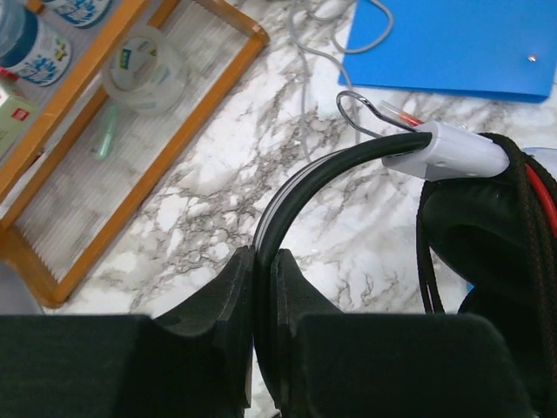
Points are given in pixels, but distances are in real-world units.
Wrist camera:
Question: I want to know how far point (497, 75) is from point (91, 64). No need to be exact.
Answer: About 433 mm.

Question: I want the one farther from the camera, point (254, 125) or point (497, 75).
Answer: Point (254, 125).

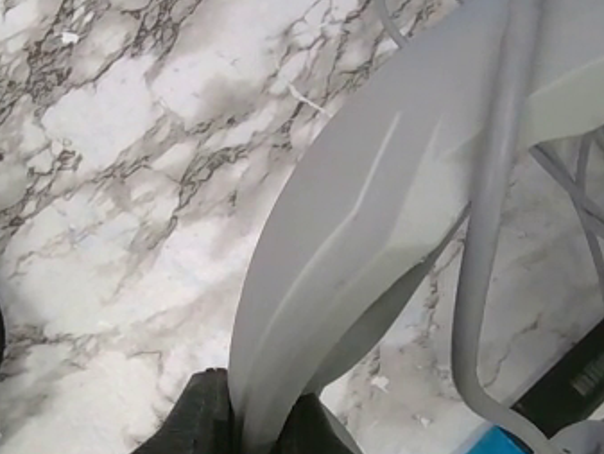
Question: I want to know how far point (4, 377) is from point (583, 198). No need to be exact.
Answer: About 295 mm.

